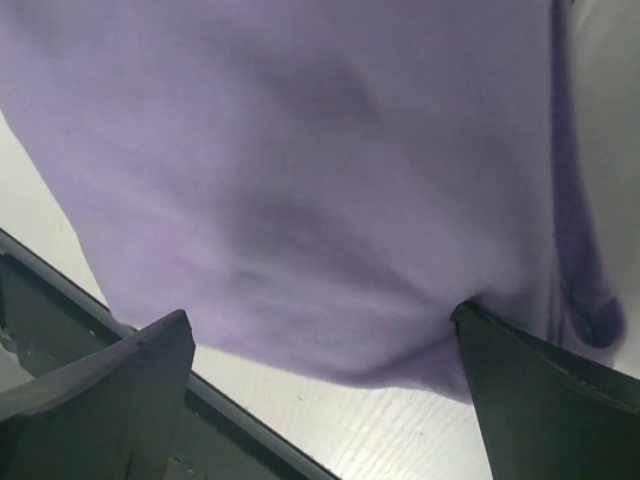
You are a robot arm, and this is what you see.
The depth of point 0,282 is 35.0 cm.
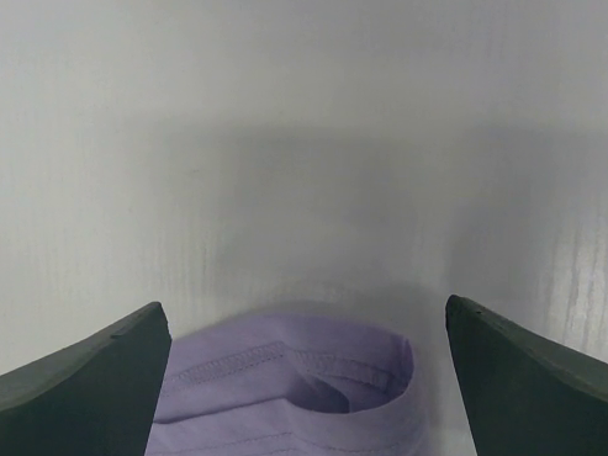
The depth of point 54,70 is 20.6 cm.
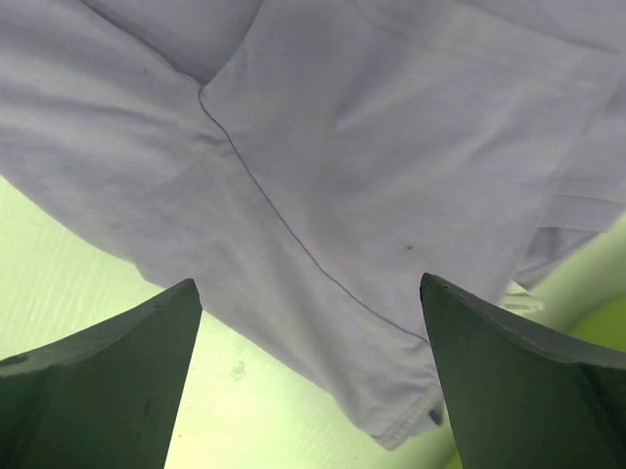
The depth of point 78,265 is 23.3 cm.
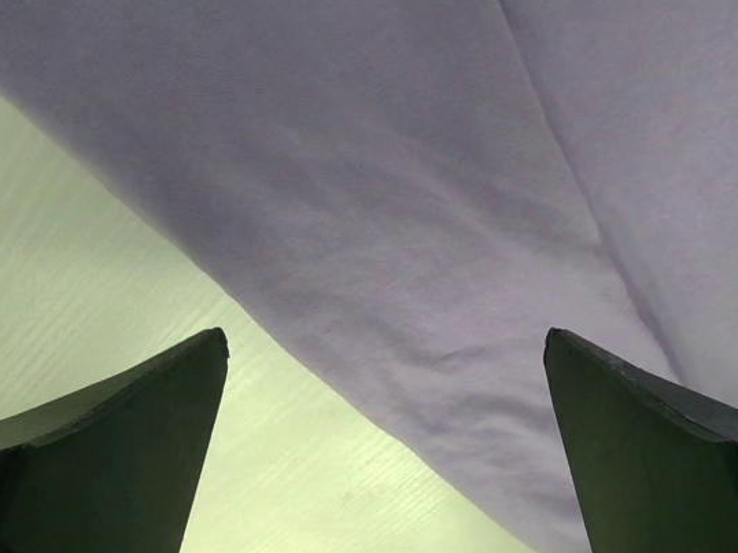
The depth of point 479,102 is 15.7 cm.
